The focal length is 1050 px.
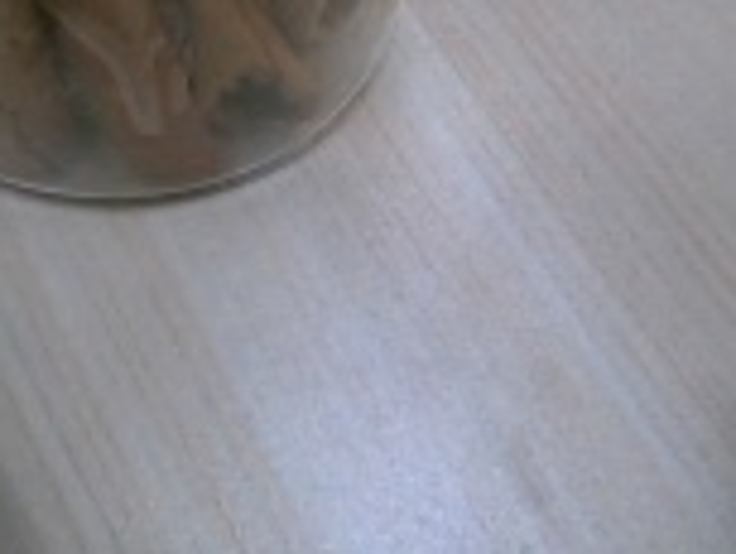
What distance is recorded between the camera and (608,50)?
12.9 cm

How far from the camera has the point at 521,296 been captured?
0.112m

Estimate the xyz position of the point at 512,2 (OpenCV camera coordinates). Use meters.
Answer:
(0.017, -0.033, 0.131)

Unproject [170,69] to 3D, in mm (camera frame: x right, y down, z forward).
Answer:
(-19, -19, 98)

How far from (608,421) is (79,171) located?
5.9cm

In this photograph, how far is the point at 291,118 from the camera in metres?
0.112

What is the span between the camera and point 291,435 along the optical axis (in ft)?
0.332

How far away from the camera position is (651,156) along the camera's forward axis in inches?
4.82

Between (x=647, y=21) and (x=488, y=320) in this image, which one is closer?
(x=488, y=320)

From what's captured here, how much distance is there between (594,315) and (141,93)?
0.168 ft

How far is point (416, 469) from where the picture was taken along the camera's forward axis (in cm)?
10.1

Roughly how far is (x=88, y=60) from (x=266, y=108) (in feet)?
0.068

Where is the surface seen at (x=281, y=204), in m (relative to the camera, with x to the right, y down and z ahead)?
(-0.010, -0.008, 0.114)

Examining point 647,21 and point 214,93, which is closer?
point 214,93

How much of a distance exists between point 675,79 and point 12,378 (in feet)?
0.272

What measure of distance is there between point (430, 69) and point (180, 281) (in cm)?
4.0

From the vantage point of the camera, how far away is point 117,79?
0.317 feet

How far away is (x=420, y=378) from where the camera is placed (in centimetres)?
10.6

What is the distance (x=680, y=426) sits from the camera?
0.350 ft

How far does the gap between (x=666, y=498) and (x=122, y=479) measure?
2.03 inches
